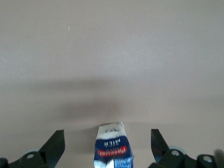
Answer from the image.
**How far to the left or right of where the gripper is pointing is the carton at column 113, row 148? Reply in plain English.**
From here, 0.5 centimetres right.

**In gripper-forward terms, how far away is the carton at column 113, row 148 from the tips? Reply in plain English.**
Around 11.0 centimetres to go.

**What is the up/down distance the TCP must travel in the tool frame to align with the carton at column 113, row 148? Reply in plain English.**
8.9 centimetres down relative to the gripper axis.

